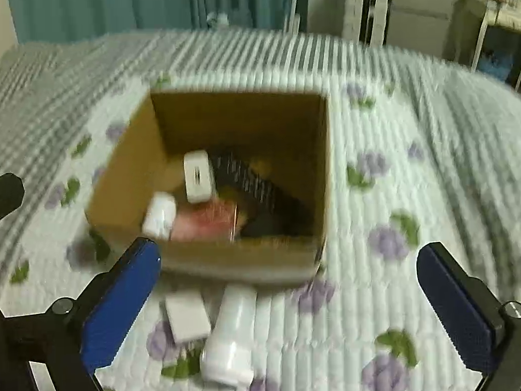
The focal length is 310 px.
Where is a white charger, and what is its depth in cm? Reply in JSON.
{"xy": [198, 174], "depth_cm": 33.2}
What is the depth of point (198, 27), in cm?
226.0
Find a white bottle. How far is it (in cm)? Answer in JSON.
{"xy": [231, 337], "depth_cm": 24.2}
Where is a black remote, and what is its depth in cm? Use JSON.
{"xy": [250, 176], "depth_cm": 37.7}
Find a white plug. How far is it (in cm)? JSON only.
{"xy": [187, 317], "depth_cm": 25.7}
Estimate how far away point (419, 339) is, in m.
0.235
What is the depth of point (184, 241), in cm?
22.5
